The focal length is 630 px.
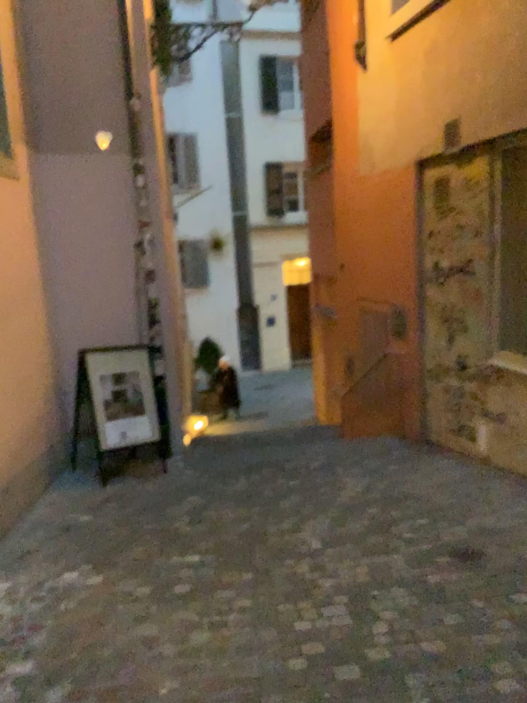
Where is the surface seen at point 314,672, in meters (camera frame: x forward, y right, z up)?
(2.36, 0.19, -1.20)

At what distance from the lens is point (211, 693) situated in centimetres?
229

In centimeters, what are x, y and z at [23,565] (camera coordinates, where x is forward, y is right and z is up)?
(350, -132, -118)

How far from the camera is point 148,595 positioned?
3074mm

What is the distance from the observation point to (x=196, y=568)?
133 inches

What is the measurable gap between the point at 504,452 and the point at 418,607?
2.18 meters

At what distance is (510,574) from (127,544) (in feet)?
6.97

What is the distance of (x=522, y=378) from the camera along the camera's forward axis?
4450 mm

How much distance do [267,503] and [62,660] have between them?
6.89 ft

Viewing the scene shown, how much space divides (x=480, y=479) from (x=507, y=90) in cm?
266

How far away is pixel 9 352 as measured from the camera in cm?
452

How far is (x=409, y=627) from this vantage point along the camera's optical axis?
2601 mm

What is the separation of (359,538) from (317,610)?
873 millimetres

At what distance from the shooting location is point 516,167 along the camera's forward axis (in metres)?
4.53

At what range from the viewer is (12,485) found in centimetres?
440

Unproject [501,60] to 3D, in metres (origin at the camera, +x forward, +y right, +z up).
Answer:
(4.22, 1.59, 1.94)

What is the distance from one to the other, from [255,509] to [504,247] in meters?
2.70

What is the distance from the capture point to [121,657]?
99.9 inches
